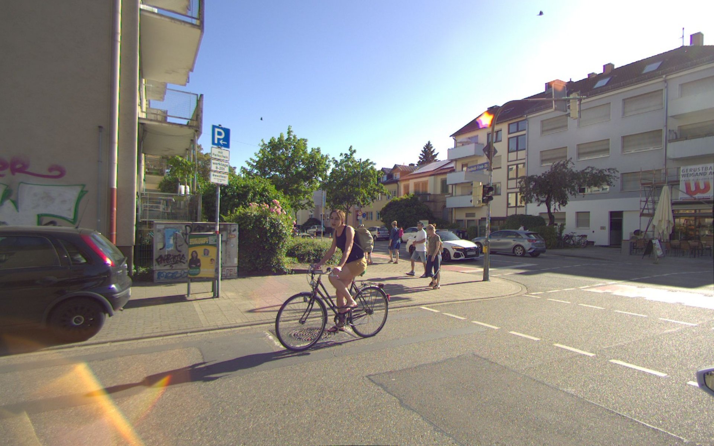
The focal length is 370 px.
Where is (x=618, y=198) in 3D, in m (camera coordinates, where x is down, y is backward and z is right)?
(-2.07, -28.78, 20.35)

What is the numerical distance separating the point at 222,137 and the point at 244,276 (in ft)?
12.2

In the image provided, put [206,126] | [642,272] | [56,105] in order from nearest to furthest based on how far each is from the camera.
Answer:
[206,126] < [56,105] < [642,272]

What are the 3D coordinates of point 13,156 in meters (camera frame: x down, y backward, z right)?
(-1.40, -7.69, -7.27)

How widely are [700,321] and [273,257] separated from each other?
9290mm

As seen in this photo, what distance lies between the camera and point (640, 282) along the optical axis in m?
10.4

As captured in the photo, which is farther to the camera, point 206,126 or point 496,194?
point 496,194

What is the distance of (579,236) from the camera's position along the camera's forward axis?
2814 centimetres

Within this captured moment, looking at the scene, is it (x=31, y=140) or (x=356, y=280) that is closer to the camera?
(x=356, y=280)

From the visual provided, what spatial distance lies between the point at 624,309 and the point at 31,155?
12509mm

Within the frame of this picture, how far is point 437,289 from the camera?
9.00 metres

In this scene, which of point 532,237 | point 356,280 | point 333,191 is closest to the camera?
point 356,280

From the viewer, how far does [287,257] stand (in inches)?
470

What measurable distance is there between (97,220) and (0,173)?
189cm

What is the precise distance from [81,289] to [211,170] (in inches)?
131

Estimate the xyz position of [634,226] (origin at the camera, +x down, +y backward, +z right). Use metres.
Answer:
(0.09, -27.31, 20.53)

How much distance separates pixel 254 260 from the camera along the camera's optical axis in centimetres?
1015

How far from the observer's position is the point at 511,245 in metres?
20.4

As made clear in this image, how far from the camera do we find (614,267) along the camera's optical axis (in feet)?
45.0

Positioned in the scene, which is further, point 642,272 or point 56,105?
point 642,272

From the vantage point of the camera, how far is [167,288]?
7979 millimetres

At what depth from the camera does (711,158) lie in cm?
2407

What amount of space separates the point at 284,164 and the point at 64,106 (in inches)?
1006
